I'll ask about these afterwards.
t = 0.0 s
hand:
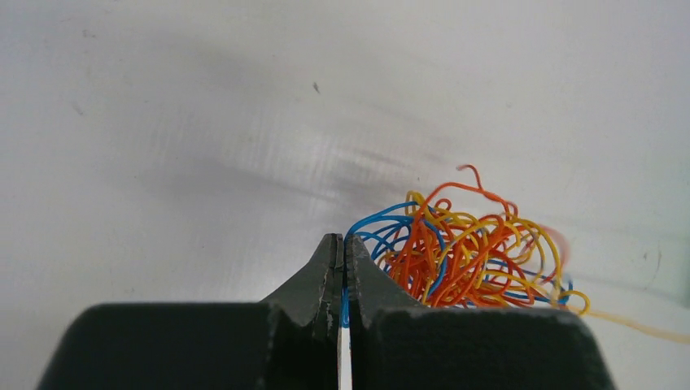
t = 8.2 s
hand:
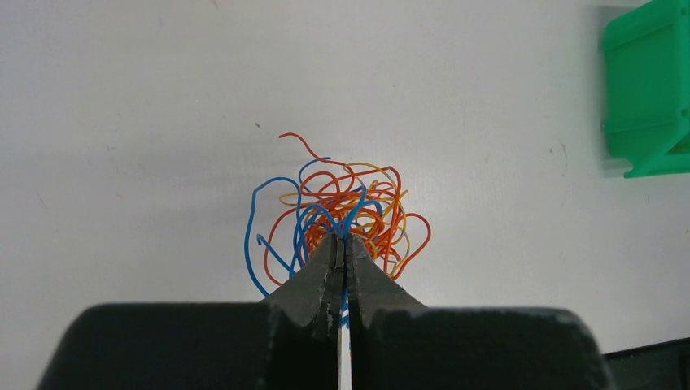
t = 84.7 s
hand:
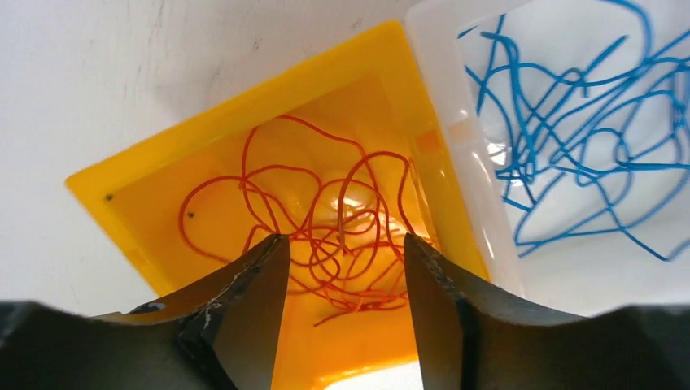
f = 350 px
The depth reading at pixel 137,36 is 170 millimeters.
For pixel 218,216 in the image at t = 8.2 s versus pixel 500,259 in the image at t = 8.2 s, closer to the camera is pixel 218,216 in the image at t = 8.2 s.
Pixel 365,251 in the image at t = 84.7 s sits 212 millimeters from the camera.
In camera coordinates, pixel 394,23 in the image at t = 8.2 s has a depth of 346 millimeters.
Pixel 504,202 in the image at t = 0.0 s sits 259 millimeters from the camera.
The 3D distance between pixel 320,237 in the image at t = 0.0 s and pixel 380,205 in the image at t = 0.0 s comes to 46 millimeters.
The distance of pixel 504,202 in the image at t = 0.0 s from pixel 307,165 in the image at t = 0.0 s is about 148 millimeters.
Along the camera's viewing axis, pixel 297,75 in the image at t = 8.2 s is 327 millimeters out.
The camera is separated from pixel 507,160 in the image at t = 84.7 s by 181 millimeters.
